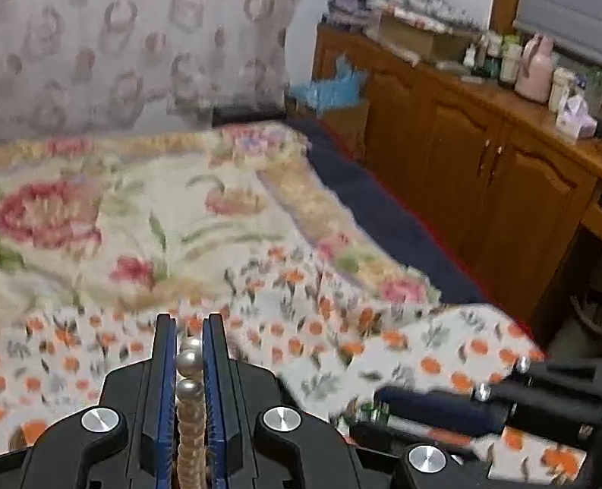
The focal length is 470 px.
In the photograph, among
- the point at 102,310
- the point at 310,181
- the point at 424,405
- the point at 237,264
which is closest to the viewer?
the point at 424,405

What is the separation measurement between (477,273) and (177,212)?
112.3 cm

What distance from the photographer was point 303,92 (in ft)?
6.440

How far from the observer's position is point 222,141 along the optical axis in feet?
4.483

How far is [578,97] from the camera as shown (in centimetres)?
127.5

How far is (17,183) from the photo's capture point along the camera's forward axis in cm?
101.7

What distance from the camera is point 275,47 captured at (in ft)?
6.804

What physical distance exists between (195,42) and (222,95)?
290 millimetres

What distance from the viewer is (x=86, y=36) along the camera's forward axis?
64.61 inches

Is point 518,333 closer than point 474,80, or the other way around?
point 518,333

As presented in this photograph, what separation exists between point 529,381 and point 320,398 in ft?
0.684

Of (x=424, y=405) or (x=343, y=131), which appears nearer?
(x=424, y=405)

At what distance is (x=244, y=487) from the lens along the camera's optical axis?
0.228 feet

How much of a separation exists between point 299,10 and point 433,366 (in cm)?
200.6

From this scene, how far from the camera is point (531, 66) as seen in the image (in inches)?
58.86

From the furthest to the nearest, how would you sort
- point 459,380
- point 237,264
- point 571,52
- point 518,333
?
1. point 571,52
2. point 237,264
3. point 518,333
4. point 459,380

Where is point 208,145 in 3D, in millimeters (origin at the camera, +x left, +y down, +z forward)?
(269, -292, 1337)

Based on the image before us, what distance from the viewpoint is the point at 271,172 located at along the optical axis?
1272mm

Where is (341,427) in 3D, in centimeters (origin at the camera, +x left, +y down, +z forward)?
(-3.8, 14.3, 35.0)

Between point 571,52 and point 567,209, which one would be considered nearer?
point 567,209

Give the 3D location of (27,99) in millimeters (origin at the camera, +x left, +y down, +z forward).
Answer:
(1129, -611, 1652)

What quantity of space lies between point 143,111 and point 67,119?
0.357 meters

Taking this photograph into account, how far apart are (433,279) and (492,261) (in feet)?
2.274
